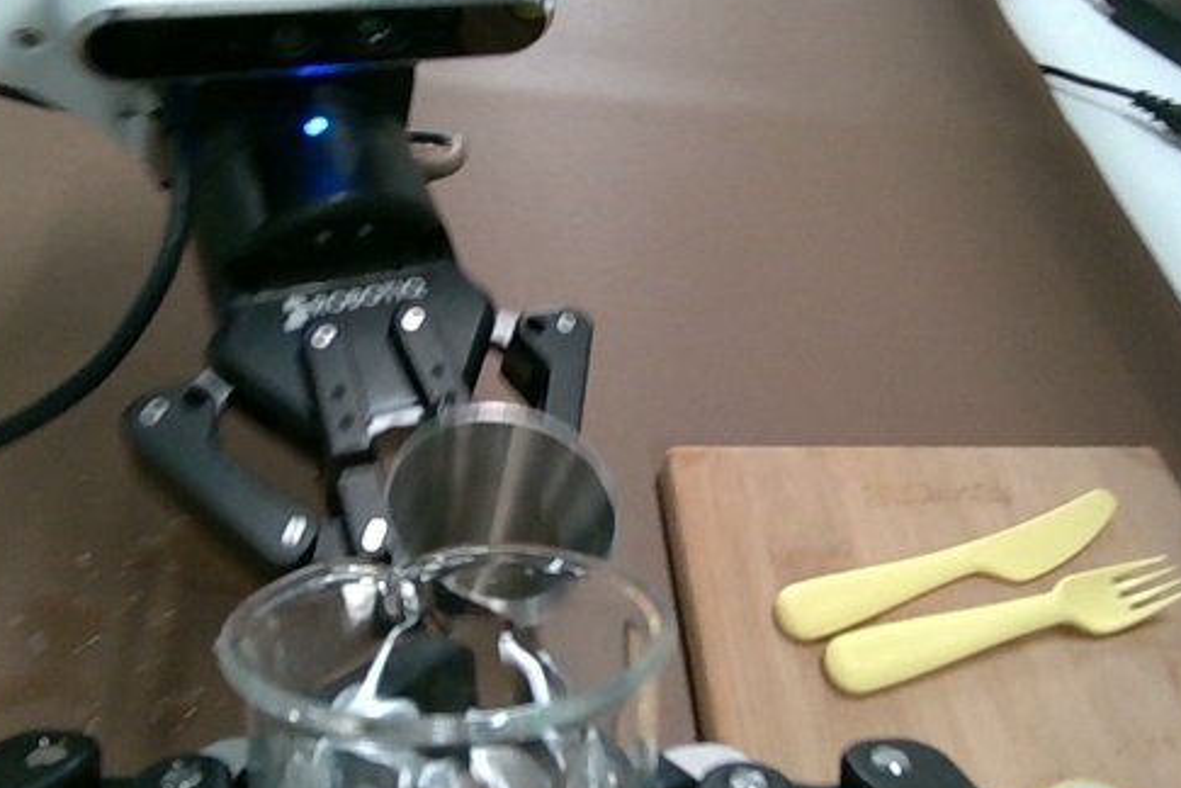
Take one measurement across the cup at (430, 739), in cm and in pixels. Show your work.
Physical size: about 5.0 cm
Edges: (251, 739), (654, 739)
Size in pixels = 654 - 251 = 403 px
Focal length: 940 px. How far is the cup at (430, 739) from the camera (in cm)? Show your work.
Distance = focal length * physical size / size in pixels = 940 * 5.0 / 403 = 11.7 cm
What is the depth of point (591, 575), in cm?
15.5
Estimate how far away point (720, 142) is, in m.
0.592
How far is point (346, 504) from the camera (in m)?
0.203
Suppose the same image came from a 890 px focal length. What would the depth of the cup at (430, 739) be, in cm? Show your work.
Distance = focal length * physical size / size in pixels = 890 * 5.0 / 403 = 11.0 cm
